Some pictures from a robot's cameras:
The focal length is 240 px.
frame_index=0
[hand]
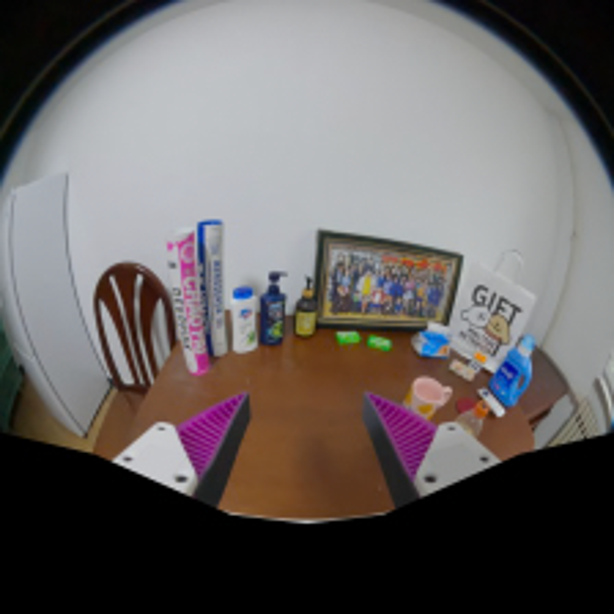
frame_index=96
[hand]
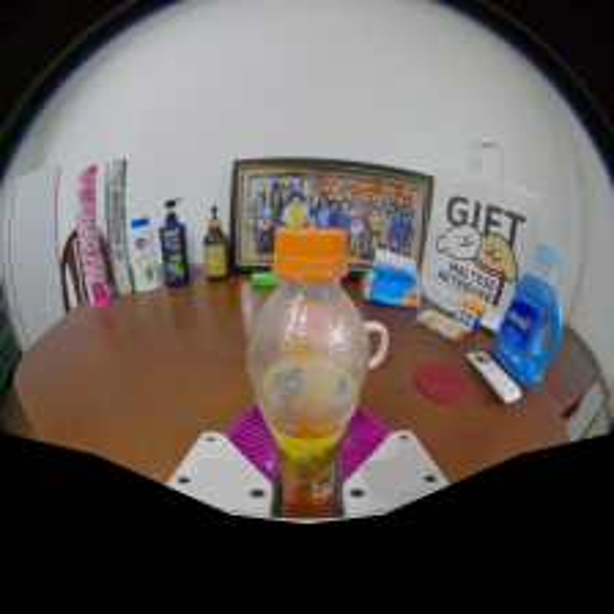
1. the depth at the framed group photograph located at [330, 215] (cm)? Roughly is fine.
Depth: 66 cm.
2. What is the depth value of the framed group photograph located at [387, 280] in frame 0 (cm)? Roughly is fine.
The framed group photograph located at [387, 280] in frame 0 sits about 87 cm away.
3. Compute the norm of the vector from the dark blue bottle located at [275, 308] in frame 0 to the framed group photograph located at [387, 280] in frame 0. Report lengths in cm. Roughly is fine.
About 44 cm apart.
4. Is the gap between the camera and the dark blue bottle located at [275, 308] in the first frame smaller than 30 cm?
no
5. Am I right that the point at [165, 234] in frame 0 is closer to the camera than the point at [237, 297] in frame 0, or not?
no
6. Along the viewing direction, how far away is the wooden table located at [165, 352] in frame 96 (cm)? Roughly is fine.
It's 35 cm away.
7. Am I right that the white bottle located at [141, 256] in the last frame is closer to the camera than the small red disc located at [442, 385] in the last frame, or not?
no
